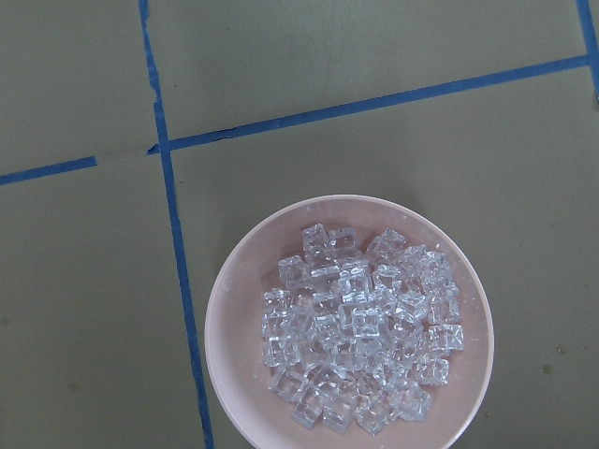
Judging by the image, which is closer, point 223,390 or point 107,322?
point 223,390

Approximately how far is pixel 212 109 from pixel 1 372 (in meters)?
0.345

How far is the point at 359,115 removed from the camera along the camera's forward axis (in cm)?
41.0

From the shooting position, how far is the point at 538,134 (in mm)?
392

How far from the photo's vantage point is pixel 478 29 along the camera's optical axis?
0.401 m

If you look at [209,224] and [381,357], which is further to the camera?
[209,224]

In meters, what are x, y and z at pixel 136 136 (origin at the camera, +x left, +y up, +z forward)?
(0.165, 0.087, 0.434)

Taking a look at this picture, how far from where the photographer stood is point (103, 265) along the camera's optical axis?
43.4 cm

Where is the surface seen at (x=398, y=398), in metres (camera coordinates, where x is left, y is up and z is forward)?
(-0.078, -0.141, 0.347)

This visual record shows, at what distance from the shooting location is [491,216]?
15.53 inches

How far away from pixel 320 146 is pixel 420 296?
0.167 metres

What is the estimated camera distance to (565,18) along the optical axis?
392 mm

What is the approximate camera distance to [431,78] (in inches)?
15.91

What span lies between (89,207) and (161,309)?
0.127 metres

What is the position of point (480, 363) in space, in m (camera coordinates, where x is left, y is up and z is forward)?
(-0.127, -0.099, 0.305)

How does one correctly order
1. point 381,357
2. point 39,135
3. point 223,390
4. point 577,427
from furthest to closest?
point 39,135, point 577,427, point 381,357, point 223,390

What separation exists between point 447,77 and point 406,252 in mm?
175

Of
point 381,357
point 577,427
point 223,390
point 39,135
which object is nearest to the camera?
point 223,390

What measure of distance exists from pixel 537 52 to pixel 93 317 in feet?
1.621

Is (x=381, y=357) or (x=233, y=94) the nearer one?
(x=381, y=357)

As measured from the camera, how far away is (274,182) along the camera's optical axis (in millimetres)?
417

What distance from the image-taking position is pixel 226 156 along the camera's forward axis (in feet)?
1.388

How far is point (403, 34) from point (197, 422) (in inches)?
16.54
